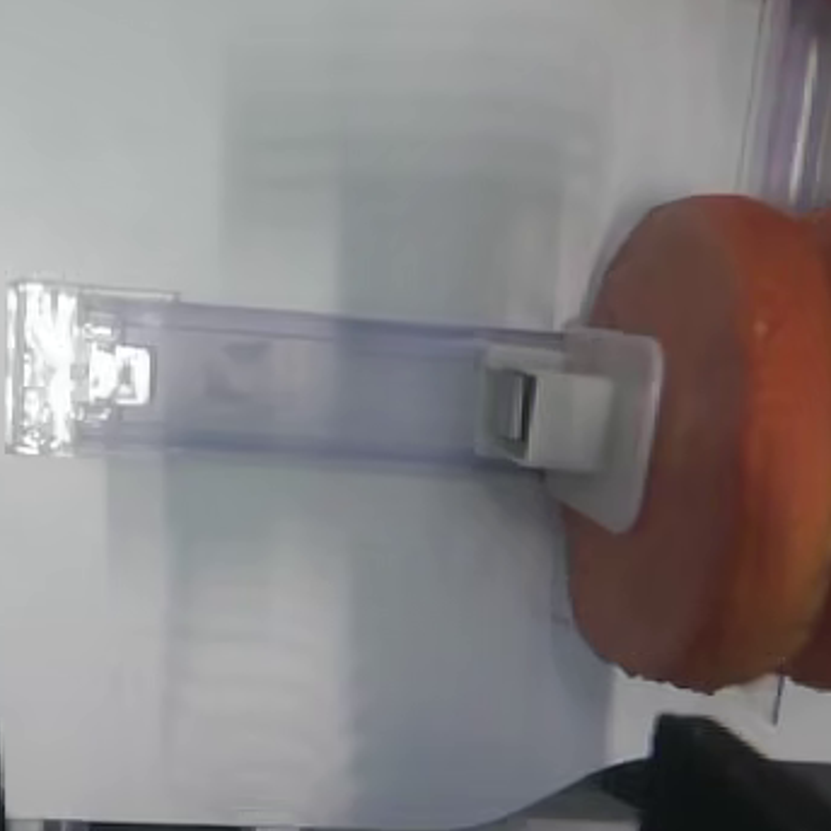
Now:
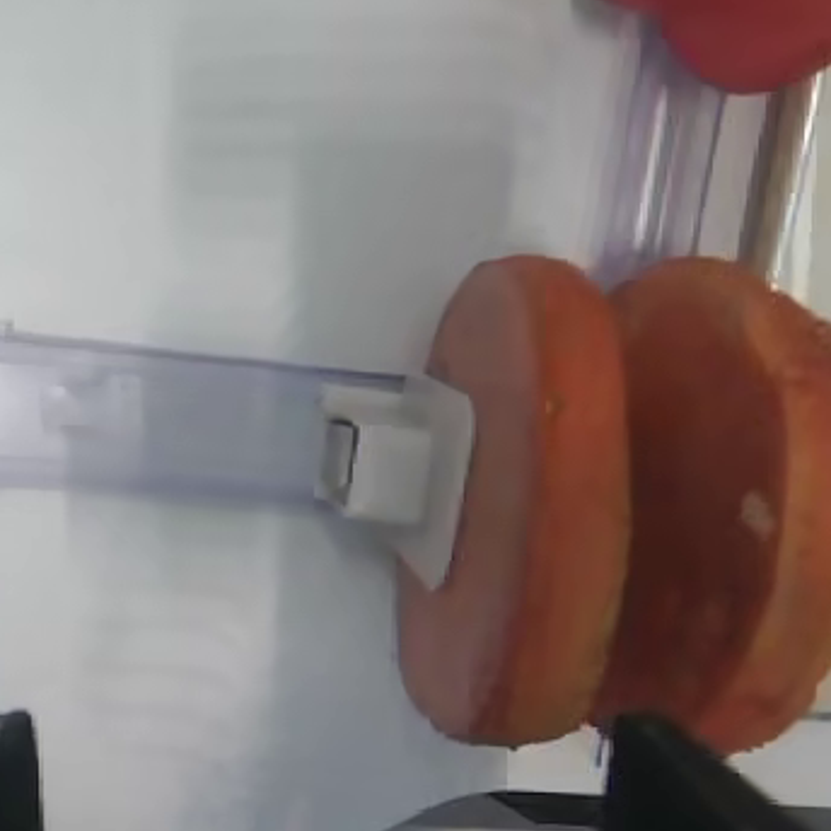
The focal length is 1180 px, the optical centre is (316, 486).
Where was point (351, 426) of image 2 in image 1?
[524, 376]
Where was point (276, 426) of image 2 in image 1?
[434, 387]
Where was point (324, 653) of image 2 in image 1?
[483, 615]
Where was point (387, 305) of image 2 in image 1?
[543, 263]
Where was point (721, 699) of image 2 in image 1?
out of view
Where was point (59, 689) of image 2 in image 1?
[223, 655]
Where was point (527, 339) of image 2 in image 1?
[728, 268]
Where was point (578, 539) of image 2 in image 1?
[796, 461]
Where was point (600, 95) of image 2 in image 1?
[753, 45]
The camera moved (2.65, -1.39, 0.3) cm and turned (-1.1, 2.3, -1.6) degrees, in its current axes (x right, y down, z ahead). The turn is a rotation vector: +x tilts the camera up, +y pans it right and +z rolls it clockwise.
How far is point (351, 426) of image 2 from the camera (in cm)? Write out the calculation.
Match in image 1: (524, 376)
Lens distortion: small
Corrected for the turn = (524, 376) rotated by (1.1, -2.3, 1.6) degrees = (479, 359)
Disparity in x = 479 - 351 = 128 px
Pixels from centre = 479 - 316 = 163 px
Depth = (focal length * move right - pixels from centre * move ahead) / disparity = (1180 * 2.65 - 163 * 0.3) / 128 = (3127 - 48.9) / 128 = 3078.1 / 128 = 24.0 cm
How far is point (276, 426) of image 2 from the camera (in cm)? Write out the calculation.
Match in image 1: (434, 387)
Lens distortion: small
Corrected for the turn = (434, 387) rotated by (1.1, -2.3, 1.6) degrees = (390, 367)
Disparity in x = 390 - 276 = 114 px
Pixels from centre = 390 - 316 = 74 px
Depth = (focal length * move right - pixels from centre * move ahead) / disparity = (1180 * 2.65 - 74 * 0.3) / 114 = (3127 - 22.2) / 114 = 3104.8 / 114 = 27.2 cm
